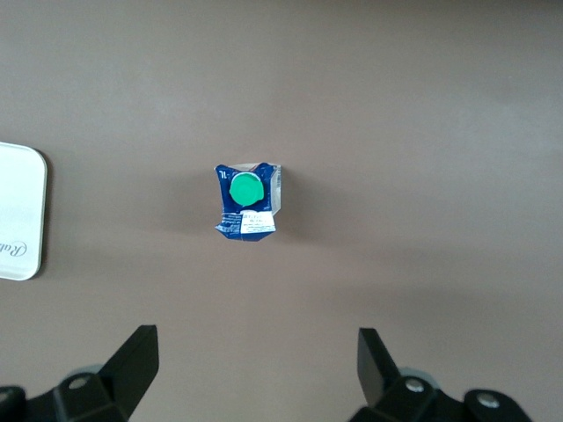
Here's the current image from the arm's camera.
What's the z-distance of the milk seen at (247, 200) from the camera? 338 mm.
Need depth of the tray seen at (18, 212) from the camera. Maybe 543 mm.
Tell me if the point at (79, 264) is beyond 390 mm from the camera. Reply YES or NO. YES
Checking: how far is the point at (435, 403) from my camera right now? That's 99 mm.
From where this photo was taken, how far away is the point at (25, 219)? Maybe 545 mm.
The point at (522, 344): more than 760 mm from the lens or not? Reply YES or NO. NO
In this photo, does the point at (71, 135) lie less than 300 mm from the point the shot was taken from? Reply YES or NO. NO
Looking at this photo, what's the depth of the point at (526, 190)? That's 533 mm.
